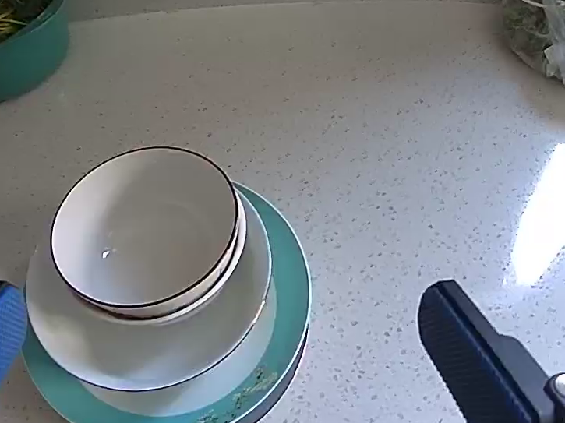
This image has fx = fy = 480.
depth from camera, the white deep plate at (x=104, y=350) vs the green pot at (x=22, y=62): closer
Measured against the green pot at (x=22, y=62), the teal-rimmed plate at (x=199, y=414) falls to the right in the image.
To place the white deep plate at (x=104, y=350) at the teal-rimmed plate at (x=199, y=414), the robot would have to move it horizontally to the right in the image.
